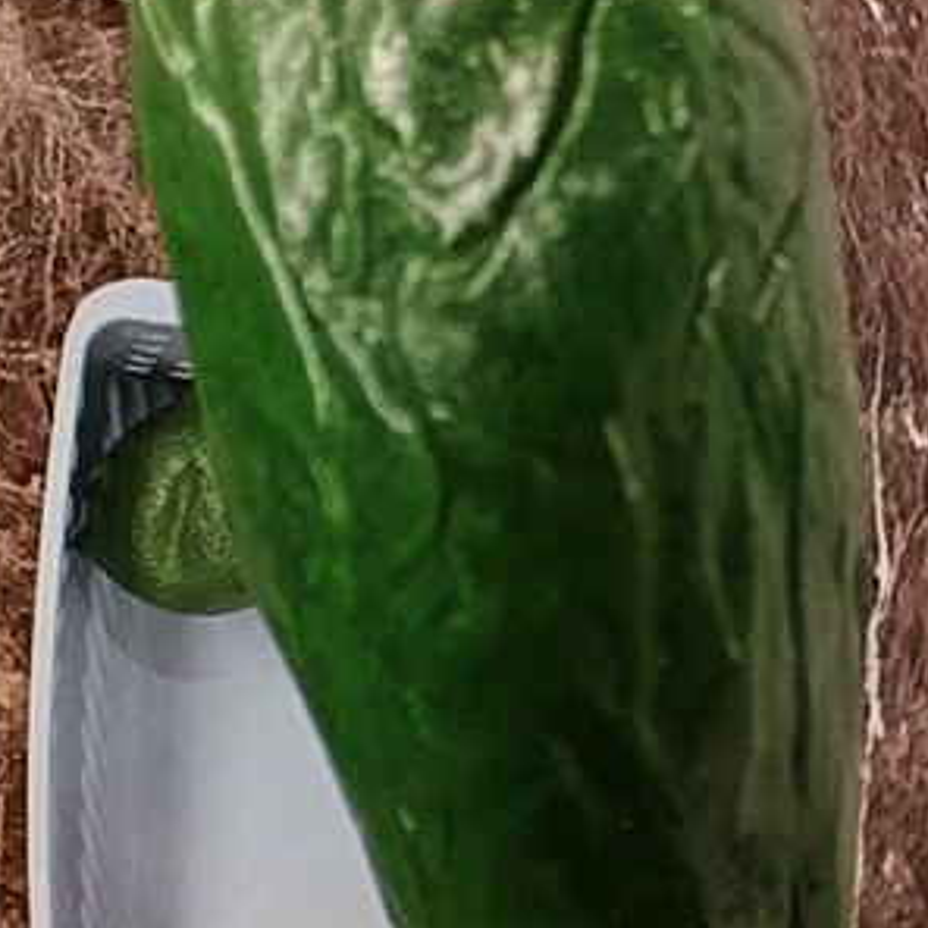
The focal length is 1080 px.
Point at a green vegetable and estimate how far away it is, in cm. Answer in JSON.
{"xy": [481, 136], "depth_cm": 4.6}
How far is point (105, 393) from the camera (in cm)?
28.7
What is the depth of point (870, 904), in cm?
48.5
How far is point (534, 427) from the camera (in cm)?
4.9
